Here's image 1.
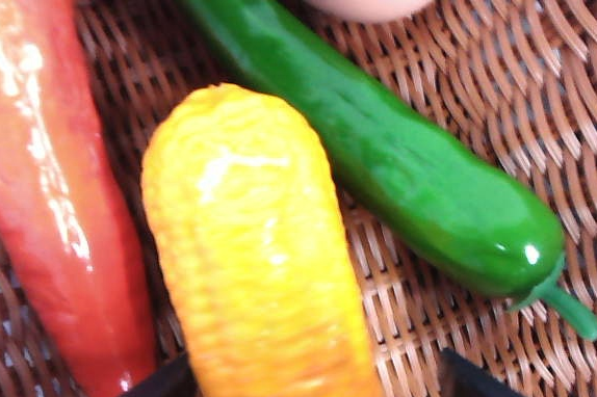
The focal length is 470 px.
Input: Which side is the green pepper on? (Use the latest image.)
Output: right
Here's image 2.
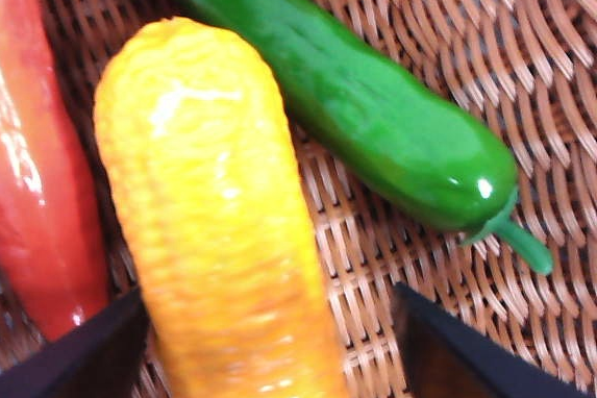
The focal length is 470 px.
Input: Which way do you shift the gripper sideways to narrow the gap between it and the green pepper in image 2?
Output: right
